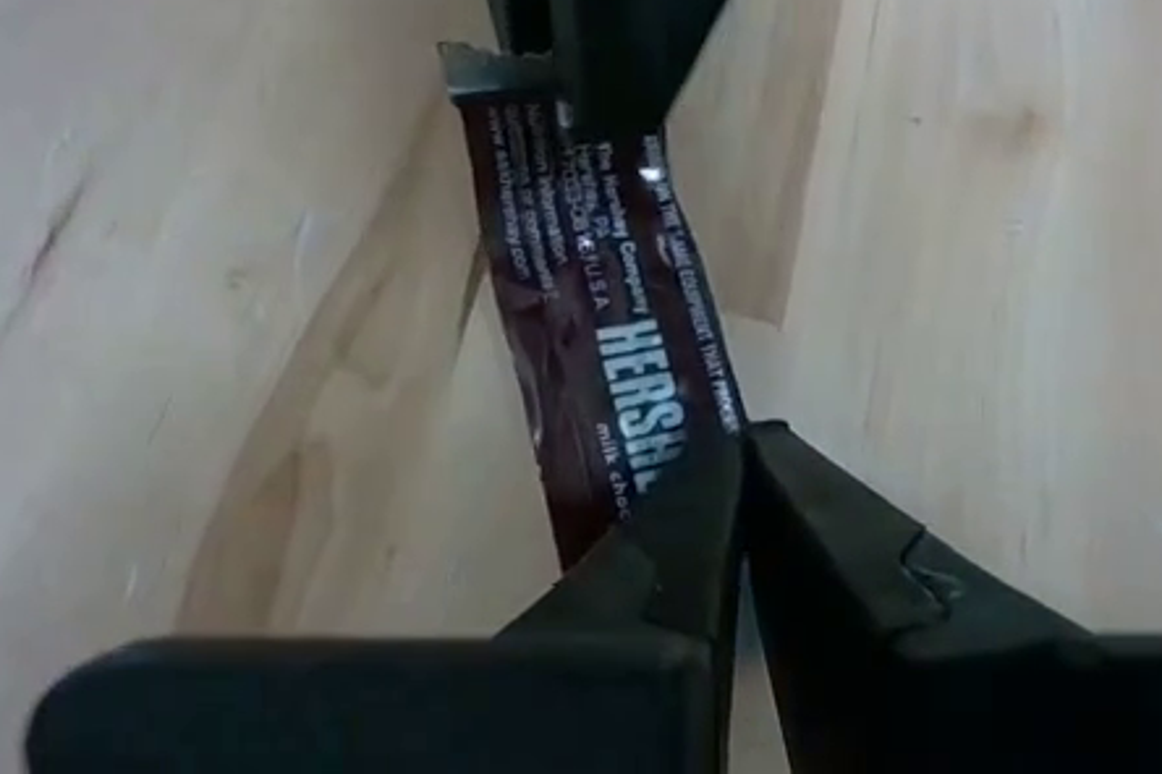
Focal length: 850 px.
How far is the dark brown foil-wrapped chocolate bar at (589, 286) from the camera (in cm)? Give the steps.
Real size ≈ 2.6 cm
Opposite edges: (501, 308), (699, 259)
Size in the image = √((699 - 501)² + (308 - 259)²) = 204 px
Depth = focal length · real size / size in the image = 850 · 2.6 / 204 = 10.8 cm
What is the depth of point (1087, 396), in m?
0.117
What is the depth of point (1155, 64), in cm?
13.4
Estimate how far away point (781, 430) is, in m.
0.103
